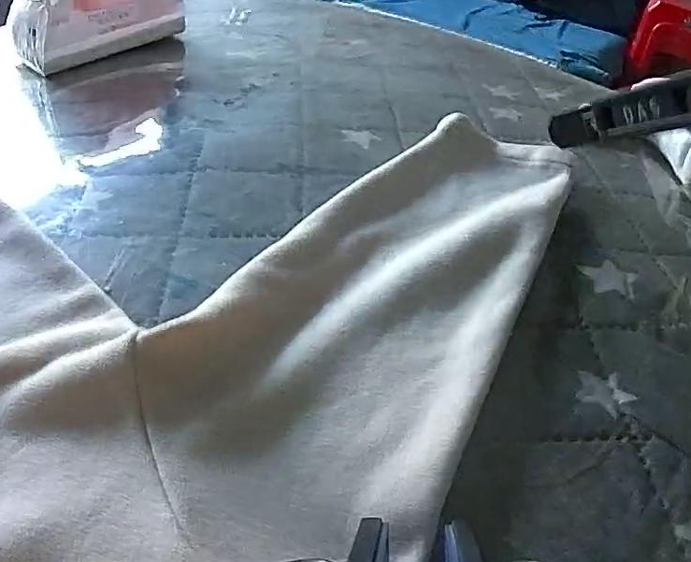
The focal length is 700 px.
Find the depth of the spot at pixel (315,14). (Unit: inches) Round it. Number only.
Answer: 23
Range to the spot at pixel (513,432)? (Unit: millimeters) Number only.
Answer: 205
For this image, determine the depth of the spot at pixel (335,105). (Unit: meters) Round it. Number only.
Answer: 0.40
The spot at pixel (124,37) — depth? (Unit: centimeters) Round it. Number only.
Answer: 47
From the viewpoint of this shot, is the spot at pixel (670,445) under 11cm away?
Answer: nope
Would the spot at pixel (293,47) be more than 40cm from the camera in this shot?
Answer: yep
